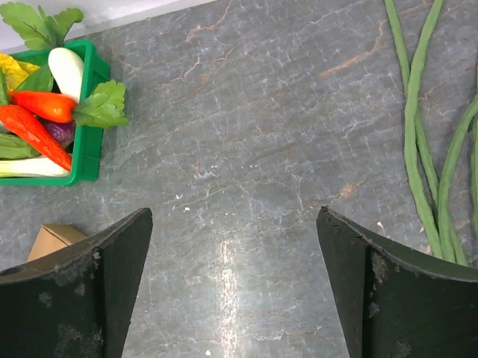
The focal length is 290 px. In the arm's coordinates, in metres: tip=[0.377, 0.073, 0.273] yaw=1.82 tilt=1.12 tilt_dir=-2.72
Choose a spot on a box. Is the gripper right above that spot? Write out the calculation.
Box: pixel (55, 236)
Going straight down, the gripper lands at: (296, 230)
Offset right in the picture ~ -0.364 m
Offset up in the picture ~ -0.005 m
Picture right, in the arm's axes = (cos(yaw), sin(yaw)) = (cos(1.82), sin(1.82)) = (-0.247, 0.969)
Picture up, in the arm's axes = (-sin(yaw), cos(yaw)) = (-0.969, -0.247)
Move = offset right * picture right + offset up * picture up = -0.364 * (-0.247, 0.969) + (-0.005) * (-0.969, -0.247) = (0.095, -0.351) m
New position = tip + move = (0.377, 0.073) + (0.095, -0.351) = (0.472, -0.278) m
Length of the move = sqrt(0.095**2 + (-0.351)**2) = 0.364 m
Lined up (within 0.02 m)? 0.364 >= 0.02, so no
